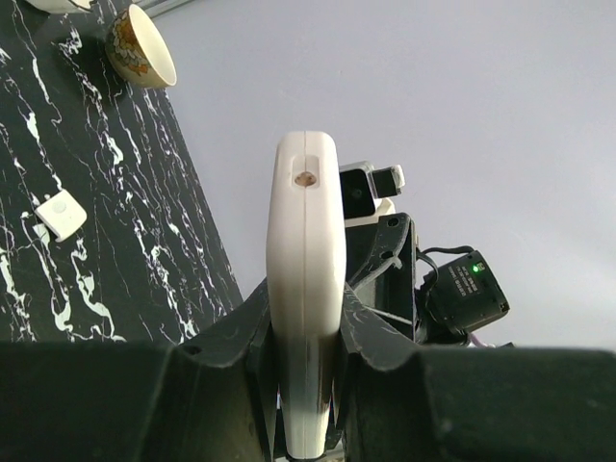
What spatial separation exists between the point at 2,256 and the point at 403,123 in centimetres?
67.9

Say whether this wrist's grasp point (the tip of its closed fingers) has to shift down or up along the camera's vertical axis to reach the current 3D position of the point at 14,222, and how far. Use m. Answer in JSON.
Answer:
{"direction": "up", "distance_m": 0.029}

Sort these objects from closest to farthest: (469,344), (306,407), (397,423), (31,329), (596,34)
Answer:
1. (397,423)
2. (306,407)
3. (31,329)
4. (469,344)
5. (596,34)

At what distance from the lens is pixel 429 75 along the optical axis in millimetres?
737

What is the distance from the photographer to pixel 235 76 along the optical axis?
2.516ft

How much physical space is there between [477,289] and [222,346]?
273 mm

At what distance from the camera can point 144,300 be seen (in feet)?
1.410

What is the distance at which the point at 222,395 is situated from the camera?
4.9 cm

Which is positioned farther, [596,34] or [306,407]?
[596,34]

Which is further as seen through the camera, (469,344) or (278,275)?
(469,344)

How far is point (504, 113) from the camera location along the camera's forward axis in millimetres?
734

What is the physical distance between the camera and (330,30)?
29.20 inches

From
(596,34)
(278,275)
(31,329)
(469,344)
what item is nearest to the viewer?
(278,275)

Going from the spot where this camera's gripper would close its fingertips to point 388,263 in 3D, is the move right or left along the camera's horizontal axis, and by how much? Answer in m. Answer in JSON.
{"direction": "right", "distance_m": 0.050}

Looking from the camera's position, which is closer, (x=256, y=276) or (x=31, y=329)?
(x=31, y=329)

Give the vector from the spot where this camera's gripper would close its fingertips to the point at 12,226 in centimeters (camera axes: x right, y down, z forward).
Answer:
(-23.2, -2.5, 14.3)

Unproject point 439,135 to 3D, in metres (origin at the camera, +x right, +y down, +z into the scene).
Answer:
(0.261, -0.200, 0.751)

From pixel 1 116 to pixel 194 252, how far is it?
12.85 inches

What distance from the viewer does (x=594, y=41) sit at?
703 millimetres

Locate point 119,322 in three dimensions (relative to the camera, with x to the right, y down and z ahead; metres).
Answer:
(-0.191, 0.089, 0.376)

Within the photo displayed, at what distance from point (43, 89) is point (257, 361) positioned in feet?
1.440

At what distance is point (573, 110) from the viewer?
72.1 centimetres

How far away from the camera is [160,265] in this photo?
488mm

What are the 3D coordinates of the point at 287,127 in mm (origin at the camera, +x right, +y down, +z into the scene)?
(-46, -220, 772)

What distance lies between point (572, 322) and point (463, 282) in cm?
65.0

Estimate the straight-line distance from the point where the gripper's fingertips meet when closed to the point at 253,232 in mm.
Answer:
665

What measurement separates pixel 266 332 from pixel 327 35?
0.780m
